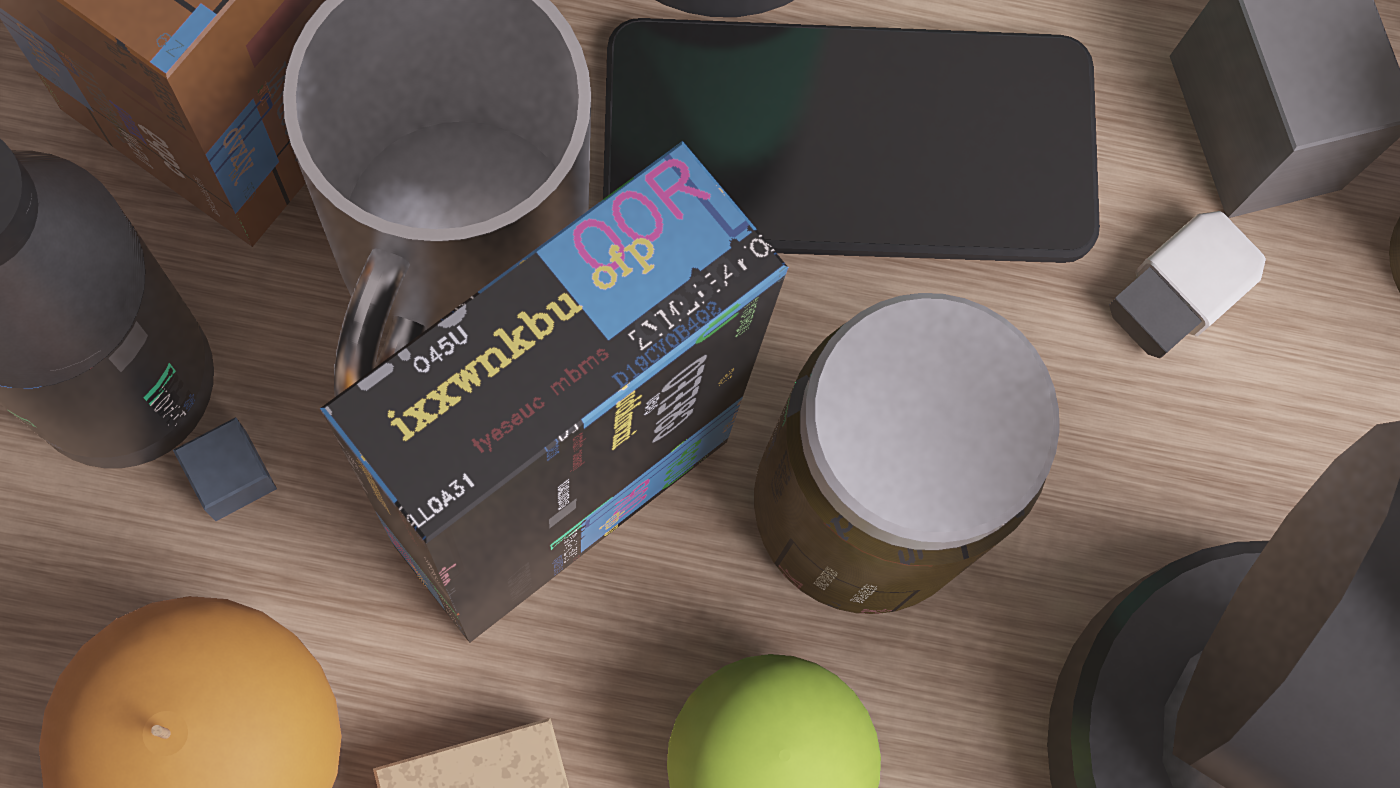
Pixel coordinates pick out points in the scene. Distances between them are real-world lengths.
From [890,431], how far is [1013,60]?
0.609 ft

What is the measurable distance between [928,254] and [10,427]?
271 mm

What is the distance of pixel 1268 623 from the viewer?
41.1cm

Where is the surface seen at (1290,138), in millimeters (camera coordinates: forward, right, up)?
(541, 163, 71)

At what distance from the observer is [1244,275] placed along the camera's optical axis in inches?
22.63

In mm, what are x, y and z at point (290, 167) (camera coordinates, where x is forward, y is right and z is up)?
(561, -117, 65)

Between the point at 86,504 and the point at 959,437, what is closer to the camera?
the point at 959,437

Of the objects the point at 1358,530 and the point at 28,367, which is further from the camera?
the point at 28,367

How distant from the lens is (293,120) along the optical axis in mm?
473

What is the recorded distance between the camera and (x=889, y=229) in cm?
58.0

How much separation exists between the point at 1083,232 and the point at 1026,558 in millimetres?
99

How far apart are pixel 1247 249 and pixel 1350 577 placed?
8.72 inches

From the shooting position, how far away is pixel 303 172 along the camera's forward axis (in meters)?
0.476

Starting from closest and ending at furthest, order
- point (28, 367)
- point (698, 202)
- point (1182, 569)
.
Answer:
point (698, 202) → point (28, 367) → point (1182, 569)

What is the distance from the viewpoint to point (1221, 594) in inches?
20.95

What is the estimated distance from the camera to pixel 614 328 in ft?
1.312

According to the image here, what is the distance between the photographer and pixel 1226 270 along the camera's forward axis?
0.575 meters
